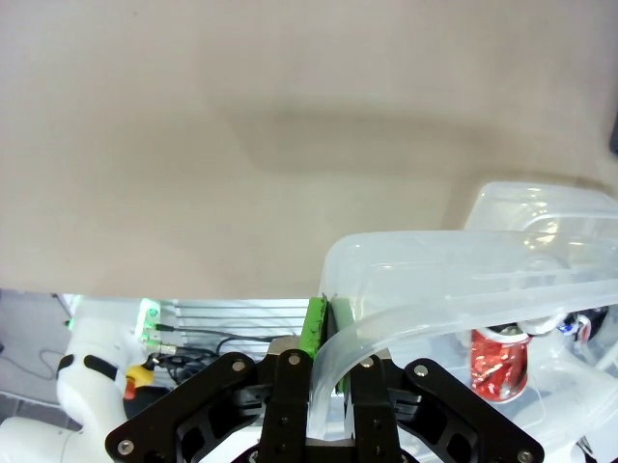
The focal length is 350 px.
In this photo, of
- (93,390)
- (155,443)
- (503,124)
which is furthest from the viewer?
(93,390)

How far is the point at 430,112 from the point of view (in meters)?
0.316

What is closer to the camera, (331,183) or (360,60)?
(360,60)

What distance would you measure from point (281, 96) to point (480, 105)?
20.2 centimetres

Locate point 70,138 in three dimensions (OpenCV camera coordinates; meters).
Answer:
(-0.237, -0.098, 0.282)

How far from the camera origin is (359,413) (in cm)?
8.5

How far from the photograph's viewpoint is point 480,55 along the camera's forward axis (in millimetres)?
282

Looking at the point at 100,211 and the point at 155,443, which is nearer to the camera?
the point at 155,443

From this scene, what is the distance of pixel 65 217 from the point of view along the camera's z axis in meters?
0.332

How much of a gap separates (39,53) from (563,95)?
1.833 feet

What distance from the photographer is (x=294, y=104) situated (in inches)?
11.76

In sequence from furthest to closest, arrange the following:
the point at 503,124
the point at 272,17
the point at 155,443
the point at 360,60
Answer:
the point at 503,124, the point at 360,60, the point at 272,17, the point at 155,443

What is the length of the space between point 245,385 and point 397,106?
0.288 meters

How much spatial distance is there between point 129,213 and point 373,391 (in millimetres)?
333

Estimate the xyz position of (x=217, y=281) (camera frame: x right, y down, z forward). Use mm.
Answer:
(-111, 54, 414)

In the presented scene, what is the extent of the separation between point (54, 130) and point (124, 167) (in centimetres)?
8.8

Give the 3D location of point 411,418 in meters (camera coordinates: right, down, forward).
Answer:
(0.034, 0.060, 0.102)

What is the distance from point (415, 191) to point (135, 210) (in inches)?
11.94

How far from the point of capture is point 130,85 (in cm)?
26.5

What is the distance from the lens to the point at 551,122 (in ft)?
1.084

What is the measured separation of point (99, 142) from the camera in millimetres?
291

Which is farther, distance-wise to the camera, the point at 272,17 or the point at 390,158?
the point at 390,158

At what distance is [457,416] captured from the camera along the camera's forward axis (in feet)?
0.277
